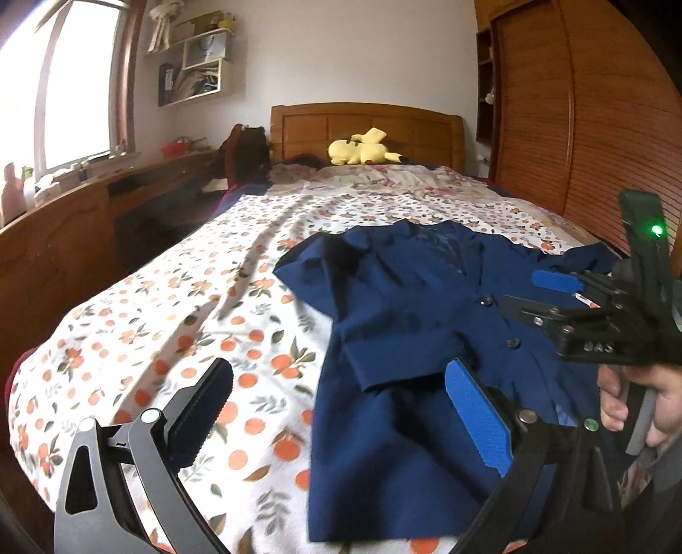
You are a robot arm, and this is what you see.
<question>Am I right that the spot at [361, 124] is closer to the camera than the spot at [325, 389], or not? True or false?</question>
<answer>False</answer>
<question>From where the camera sits, does the spot at [549, 209] lie nearer than the spot at [493, 95]? True or false?</question>
<answer>True</answer>
<question>Say whether the spot at [160, 307] sits closer to the lens than the spot at [279, 185] does. True or false?</question>
<answer>True</answer>
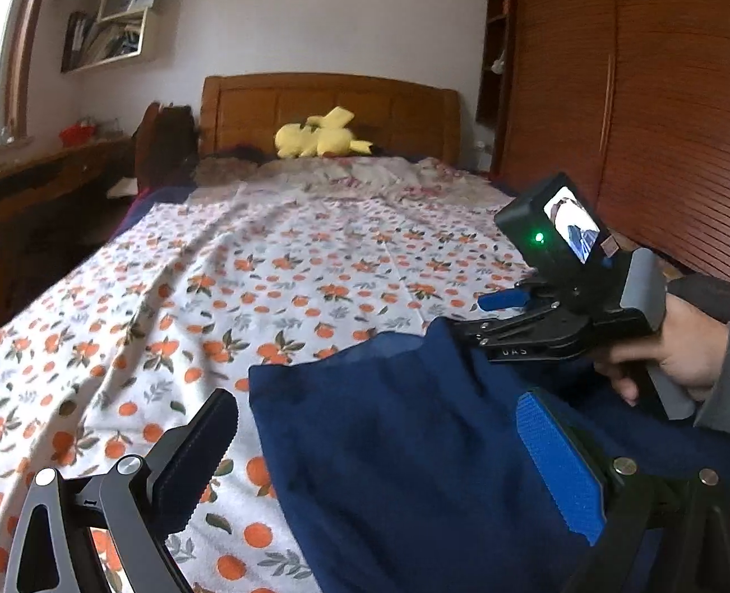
<question>Am I right that the spot at [126, 500] is closer to the camera than the spot at [430, 380], or not? True or false?</question>
<answer>True</answer>
<question>From where the camera sits, does the spot at [147, 439] lie nearer than the spot at [586, 214]? True or false?</question>
<answer>False</answer>
<question>Say whether the spot at [318, 99] sits closer to the lens than the spot at [222, 223] does. True or false?</question>
<answer>False</answer>
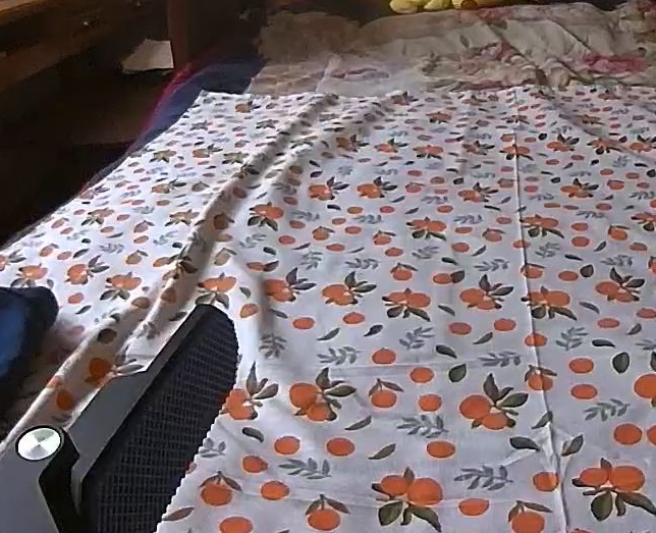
<question>Am I right that the spot at [624, 332] is closer to the camera than the spot at [429, 11], or not? True or false?</question>
<answer>True</answer>
<question>From where the camera sits, does the spot at [134, 203] lie nearer than the spot at [296, 463]? True or false?</question>
<answer>False</answer>
<question>Say whether the spot at [425, 516] sits closer to the lens than the spot at [304, 75] does. True or false?</question>
<answer>True</answer>
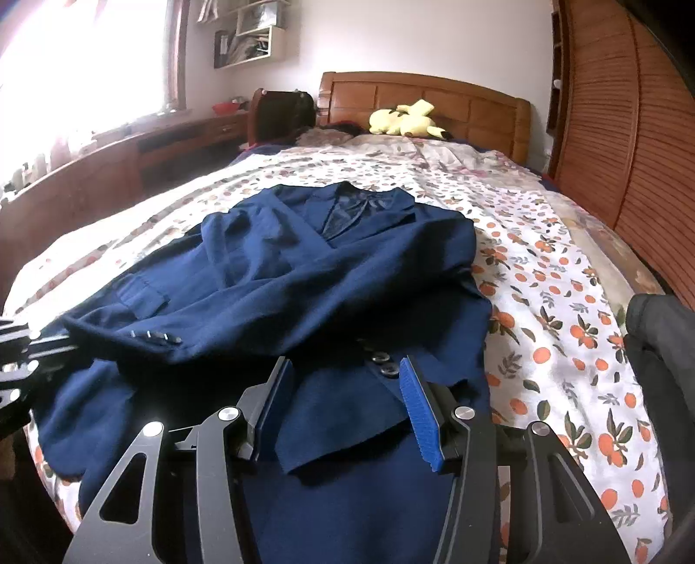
<question>Am I right that the spot at [120, 267] is closer to the camera than the spot at [304, 169], or not? True or false?</question>
<answer>True</answer>
<question>From where the camera sits, does the spot at [494, 296] lie nearer than the spot at [504, 208]? True or false?</question>
<answer>True</answer>
<question>Say whether the spot at [366, 284] sits closer to the lens than the spot at [526, 100] does. True or false?</question>
<answer>True</answer>
